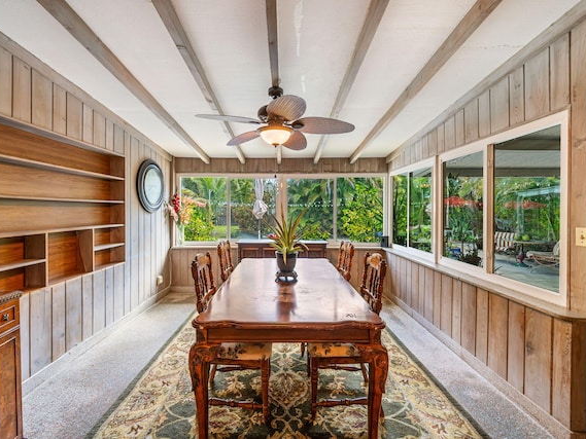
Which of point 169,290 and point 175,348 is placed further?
point 169,290

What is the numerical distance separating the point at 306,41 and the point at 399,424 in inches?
101

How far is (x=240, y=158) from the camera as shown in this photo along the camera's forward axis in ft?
16.9

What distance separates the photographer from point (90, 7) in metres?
1.67

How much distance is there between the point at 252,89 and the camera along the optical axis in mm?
2761

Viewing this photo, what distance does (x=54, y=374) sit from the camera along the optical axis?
2.57 meters

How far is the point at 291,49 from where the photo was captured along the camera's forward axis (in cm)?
214

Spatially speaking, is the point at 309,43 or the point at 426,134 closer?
the point at 309,43

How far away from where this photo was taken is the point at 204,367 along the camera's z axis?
5.69 feet

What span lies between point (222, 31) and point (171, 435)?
98.7 inches

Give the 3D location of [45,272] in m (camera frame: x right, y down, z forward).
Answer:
(-2.03, 0.44, 2.51)

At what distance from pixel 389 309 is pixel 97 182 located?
13.5 feet

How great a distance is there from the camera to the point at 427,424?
2.05 m

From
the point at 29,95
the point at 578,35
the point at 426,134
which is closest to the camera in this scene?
the point at 578,35

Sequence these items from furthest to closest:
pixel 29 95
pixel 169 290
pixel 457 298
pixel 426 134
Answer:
pixel 169 290 → pixel 426 134 → pixel 457 298 → pixel 29 95

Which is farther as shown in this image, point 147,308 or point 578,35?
point 147,308

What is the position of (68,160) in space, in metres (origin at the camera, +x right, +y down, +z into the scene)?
(-2.17, -0.57, 2.97)

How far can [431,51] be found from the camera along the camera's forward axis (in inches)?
86.1

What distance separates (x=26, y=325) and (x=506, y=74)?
410cm

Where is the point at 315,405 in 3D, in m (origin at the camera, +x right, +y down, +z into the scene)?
(0.14, 1.19, 2.02)

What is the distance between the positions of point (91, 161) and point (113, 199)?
0.56m

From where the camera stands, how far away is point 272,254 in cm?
526

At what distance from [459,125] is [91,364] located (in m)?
4.19
